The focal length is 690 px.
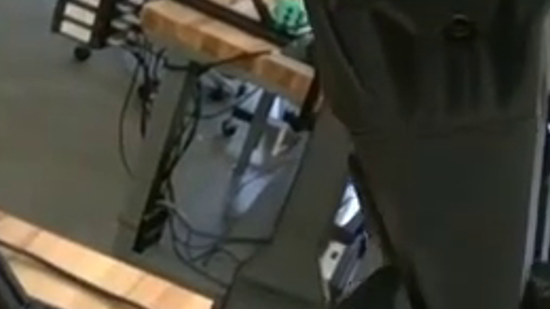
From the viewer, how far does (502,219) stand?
0.326 feet

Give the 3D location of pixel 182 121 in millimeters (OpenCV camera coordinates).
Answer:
(-198, -74, 1651)

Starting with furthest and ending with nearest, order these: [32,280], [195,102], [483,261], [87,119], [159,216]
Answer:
[87,119] → [159,216] → [195,102] → [32,280] → [483,261]

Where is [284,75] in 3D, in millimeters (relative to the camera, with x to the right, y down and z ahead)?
(28, -167, 1493)

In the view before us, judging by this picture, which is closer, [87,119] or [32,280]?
[32,280]

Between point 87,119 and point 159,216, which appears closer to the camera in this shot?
point 159,216

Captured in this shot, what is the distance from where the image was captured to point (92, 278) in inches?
27.18

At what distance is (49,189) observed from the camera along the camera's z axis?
231.1cm

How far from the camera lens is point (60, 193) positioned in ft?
7.568

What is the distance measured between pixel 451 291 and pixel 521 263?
12mm

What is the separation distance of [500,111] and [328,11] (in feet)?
0.122

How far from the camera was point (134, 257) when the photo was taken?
179.5 cm

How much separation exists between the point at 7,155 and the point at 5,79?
0.606m

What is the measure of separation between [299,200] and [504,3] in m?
0.386

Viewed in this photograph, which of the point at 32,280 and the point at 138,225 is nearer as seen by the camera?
the point at 32,280

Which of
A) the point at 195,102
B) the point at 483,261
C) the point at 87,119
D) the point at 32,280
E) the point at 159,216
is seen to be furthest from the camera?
the point at 87,119

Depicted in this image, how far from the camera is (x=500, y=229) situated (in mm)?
99

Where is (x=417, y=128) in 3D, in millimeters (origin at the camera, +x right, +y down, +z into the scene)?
(24, -4, 112)

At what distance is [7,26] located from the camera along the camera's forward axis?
343.1 cm

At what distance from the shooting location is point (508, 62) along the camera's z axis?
0.112 m

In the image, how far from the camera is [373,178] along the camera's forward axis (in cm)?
11.0

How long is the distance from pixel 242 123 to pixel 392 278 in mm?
3010
